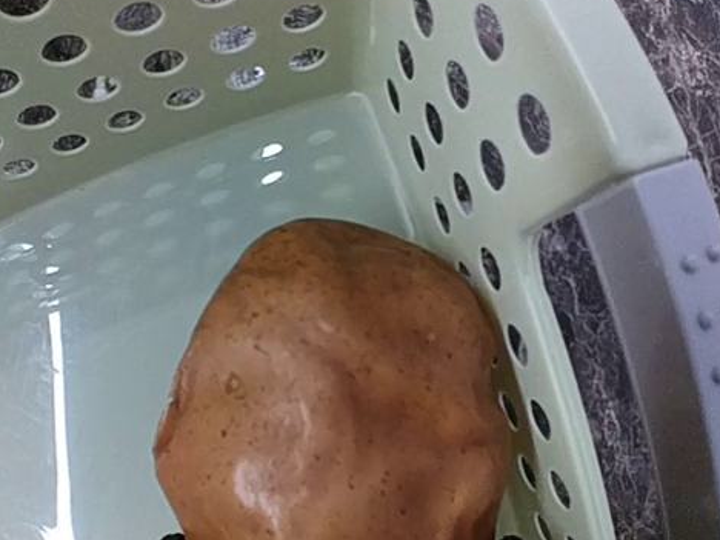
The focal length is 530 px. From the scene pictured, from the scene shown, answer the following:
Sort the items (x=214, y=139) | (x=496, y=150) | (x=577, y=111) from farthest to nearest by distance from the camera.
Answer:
(x=214, y=139)
(x=496, y=150)
(x=577, y=111)

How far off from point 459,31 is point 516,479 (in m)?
0.093

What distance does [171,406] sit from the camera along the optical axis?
0.265 feet

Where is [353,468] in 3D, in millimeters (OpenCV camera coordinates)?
(-1, 28, 71)

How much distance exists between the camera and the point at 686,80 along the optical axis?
145mm

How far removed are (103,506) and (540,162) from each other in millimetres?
128

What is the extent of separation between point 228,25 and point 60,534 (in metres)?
0.133

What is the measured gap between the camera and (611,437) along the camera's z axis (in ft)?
0.224

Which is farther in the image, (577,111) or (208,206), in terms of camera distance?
(208,206)

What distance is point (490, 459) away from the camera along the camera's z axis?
8.0 cm

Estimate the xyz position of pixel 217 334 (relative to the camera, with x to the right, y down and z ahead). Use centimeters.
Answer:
(-2.2, 1.0, 8.1)

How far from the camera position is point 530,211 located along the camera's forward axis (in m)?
0.073

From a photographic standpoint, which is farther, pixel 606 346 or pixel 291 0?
pixel 291 0

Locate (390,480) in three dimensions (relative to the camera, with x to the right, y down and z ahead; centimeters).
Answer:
(0.4, 3.0, 7.2)

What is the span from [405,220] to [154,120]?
0.215 feet

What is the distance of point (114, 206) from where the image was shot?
127 mm

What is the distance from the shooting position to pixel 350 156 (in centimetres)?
13.2

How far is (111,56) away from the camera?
0.087 metres

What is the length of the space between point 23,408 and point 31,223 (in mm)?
51

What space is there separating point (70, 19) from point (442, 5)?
61mm

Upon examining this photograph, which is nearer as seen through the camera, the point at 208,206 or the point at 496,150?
the point at 496,150

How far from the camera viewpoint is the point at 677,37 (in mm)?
147

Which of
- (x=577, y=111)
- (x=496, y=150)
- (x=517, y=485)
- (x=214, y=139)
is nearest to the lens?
(x=577, y=111)
